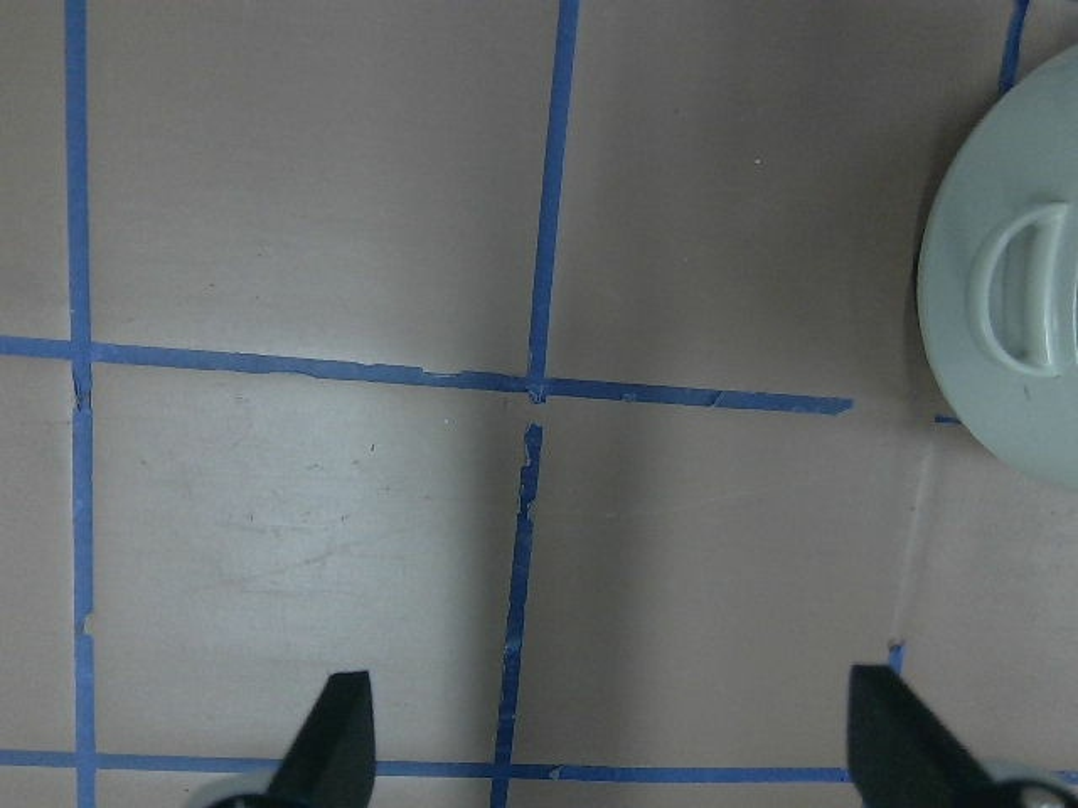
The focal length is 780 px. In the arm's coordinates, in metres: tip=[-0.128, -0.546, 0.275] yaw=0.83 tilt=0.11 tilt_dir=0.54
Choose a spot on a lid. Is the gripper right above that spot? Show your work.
Lid: pixel (997, 285)
Spot straight below the gripper: (516, 438)
Error right in the image ≈ 0.203 m
Error up in the image ≈ 0.080 m
Image right, in the arm's axes = (cos(yaw), sin(yaw)) = (cos(0.83), sin(0.83)) = (0.675, 0.738)
Image up, in the arm's axes = (-sin(yaw), cos(yaw)) = (-0.738, 0.675)
Move = error right * image right + error up * image up = 0.203 * (0.675, 0.738) + 0.080 * (-0.738, 0.675) = (0.078, 0.204) m
Target = tip + move = (-0.128, -0.546) + (0.078, 0.204) = (-0.050, -0.342) m
Distance to move = sqrt(0.078^2 + 0.204^2) = 0.218 m
Lined up (within 0.02 m)? 0.218 >= 0.02, so no
